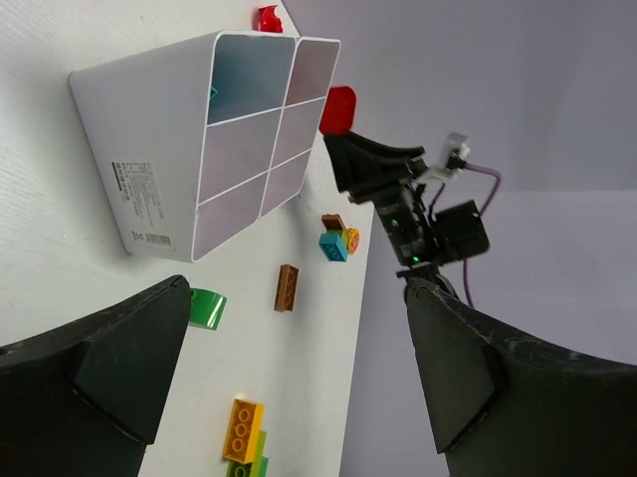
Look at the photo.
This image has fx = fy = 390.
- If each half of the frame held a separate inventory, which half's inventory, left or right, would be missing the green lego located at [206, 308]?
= right
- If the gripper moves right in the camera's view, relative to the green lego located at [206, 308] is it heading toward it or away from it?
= away from it
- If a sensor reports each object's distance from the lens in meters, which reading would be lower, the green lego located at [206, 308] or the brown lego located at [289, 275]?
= the green lego
